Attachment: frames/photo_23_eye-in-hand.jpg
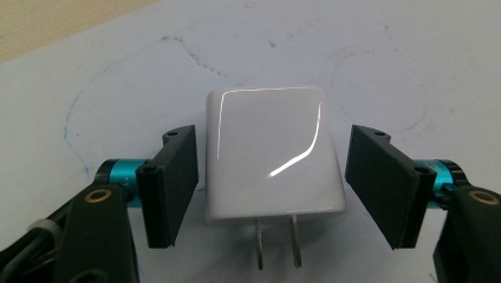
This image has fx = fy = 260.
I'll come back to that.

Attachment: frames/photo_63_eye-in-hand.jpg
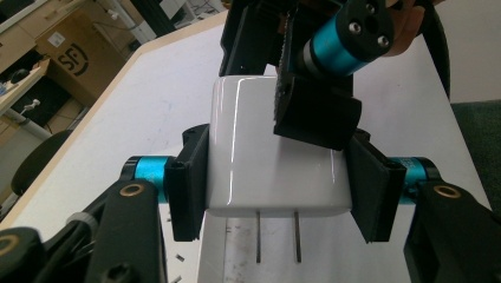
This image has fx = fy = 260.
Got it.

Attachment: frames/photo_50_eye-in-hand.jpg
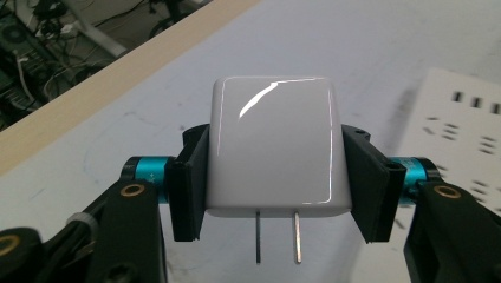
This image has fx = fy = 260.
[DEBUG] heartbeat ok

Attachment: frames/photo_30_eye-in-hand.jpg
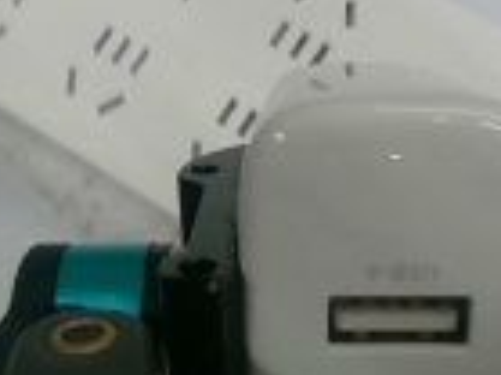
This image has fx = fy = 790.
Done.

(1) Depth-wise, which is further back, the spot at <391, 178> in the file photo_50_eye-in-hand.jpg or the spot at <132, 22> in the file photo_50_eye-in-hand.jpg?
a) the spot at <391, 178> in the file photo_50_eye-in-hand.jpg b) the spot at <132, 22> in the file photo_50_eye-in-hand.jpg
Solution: b) the spot at <132, 22> in the file photo_50_eye-in-hand.jpg
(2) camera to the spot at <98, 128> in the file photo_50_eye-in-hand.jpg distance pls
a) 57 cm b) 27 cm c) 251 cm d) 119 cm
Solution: b) 27 cm
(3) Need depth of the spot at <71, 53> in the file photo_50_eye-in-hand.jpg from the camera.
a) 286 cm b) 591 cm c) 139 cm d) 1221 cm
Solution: c) 139 cm
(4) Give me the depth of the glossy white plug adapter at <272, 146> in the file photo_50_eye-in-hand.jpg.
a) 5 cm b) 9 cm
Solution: b) 9 cm
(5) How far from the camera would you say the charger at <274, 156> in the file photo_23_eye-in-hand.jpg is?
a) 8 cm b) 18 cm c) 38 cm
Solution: a) 8 cm
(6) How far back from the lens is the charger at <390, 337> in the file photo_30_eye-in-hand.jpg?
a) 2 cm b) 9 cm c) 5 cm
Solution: b) 9 cm
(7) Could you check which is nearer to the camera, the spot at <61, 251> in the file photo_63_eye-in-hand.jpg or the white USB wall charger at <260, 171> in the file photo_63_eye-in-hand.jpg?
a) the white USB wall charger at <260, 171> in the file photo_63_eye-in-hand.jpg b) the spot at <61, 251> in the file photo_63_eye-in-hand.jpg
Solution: b) the spot at <61, 251> in the file photo_63_eye-in-hand.jpg
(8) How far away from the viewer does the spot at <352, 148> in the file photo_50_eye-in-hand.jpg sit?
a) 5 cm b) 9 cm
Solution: b) 9 cm
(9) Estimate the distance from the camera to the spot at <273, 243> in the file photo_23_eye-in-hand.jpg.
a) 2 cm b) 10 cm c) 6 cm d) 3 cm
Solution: b) 10 cm
